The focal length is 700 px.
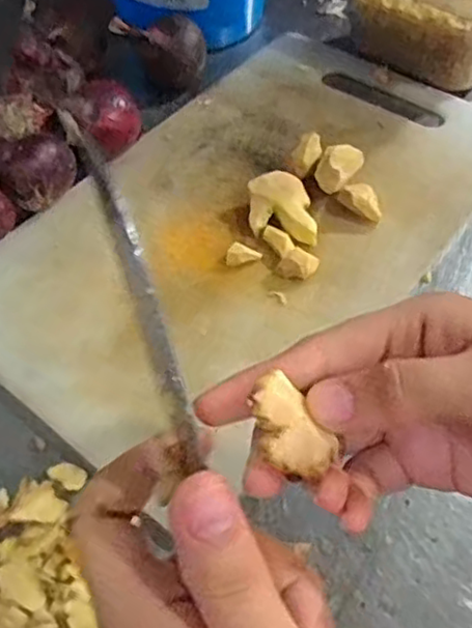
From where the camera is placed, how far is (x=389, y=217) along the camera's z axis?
0.493 metres

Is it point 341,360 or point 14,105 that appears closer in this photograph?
point 341,360

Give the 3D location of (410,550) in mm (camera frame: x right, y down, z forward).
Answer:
(90, 121, 369)

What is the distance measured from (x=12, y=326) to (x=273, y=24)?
38.7 centimetres

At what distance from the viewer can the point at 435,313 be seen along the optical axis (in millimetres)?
225

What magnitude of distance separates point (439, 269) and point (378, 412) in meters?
0.286

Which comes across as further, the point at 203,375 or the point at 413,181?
the point at 413,181

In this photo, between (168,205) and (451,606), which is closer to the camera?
(451,606)

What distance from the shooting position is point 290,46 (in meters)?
0.635

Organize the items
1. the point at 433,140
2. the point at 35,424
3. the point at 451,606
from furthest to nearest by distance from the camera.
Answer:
the point at 433,140 → the point at 35,424 → the point at 451,606

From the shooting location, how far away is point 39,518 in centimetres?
38.6

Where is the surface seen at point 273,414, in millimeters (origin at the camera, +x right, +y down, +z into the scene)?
(11, 30, 215)

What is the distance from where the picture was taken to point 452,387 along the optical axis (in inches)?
7.80

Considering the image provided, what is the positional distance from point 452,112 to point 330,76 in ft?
0.377

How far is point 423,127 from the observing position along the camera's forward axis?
0.549 metres

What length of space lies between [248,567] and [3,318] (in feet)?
1.094

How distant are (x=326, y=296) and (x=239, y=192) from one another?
11.9 centimetres

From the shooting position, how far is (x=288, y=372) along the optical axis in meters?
0.227

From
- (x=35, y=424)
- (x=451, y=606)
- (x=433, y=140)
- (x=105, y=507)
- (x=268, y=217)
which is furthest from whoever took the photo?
(x=433, y=140)

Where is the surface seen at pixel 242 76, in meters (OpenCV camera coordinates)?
(0.005, -0.212, 0.611)

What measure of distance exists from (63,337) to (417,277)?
0.765 ft

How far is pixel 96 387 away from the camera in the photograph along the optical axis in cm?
42.3

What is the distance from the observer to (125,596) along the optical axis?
192mm
